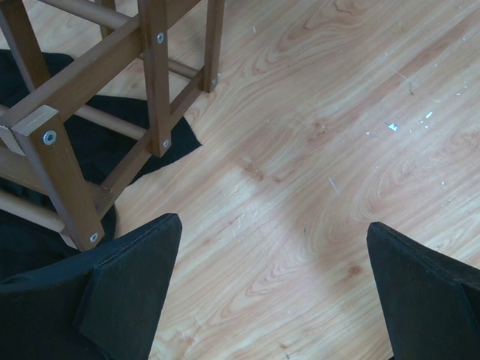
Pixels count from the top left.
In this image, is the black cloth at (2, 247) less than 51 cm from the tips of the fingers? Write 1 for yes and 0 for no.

1

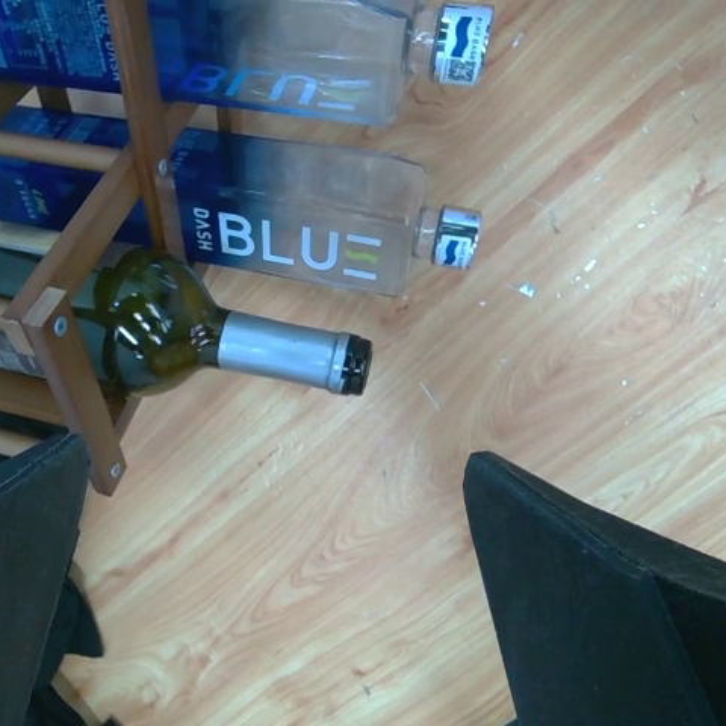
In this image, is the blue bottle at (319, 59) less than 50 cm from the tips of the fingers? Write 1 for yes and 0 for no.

1

